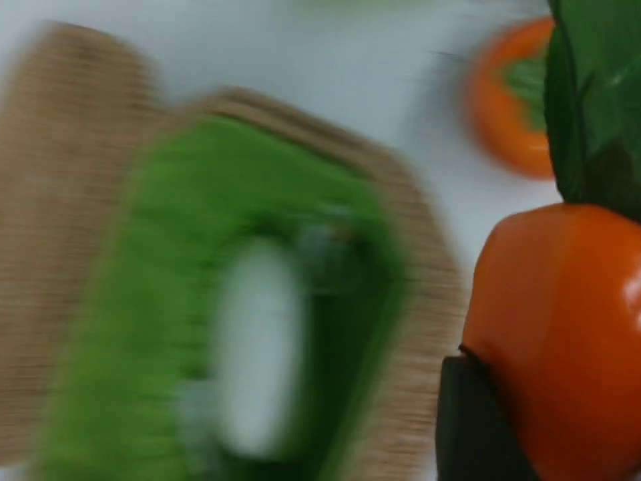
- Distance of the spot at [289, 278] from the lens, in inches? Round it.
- About 14 inches.
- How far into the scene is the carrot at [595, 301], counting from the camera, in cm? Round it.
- About 9 centimeters.
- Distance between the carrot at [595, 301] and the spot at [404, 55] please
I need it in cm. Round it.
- About 34 centimeters.
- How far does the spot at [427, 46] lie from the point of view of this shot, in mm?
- About 396 millimeters.
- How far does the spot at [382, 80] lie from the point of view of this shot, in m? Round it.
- About 0.40 meters.
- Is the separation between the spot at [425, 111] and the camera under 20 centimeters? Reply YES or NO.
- NO.
